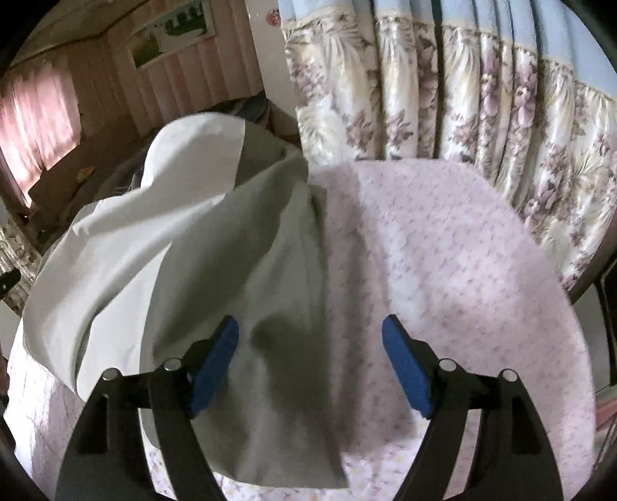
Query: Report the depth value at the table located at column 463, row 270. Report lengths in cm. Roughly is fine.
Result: About 18 centimetres.
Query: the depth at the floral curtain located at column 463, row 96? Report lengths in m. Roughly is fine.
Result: About 0.24 metres.
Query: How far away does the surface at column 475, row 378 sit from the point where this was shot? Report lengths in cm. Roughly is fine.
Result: About 6 centimetres.
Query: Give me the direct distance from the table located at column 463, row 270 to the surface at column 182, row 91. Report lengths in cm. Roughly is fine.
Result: About 350 centimetres.
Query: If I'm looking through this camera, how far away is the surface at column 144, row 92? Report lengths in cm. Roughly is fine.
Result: About 213 centimetres.
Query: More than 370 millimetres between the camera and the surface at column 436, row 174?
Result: Nope.
